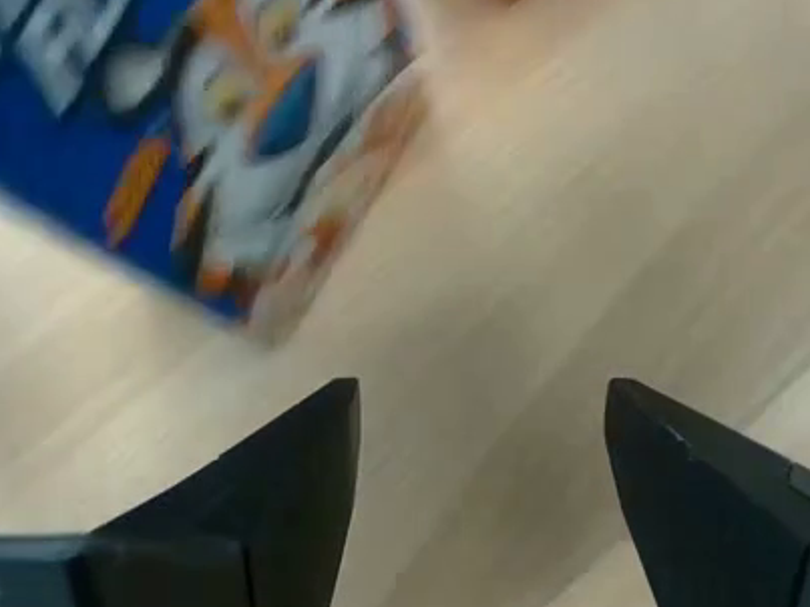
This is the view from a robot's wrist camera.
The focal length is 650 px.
| EE-frame delta to the box @ column 153, row 71 | left by 47 mm, up by 54 mm and back by 7 mm |
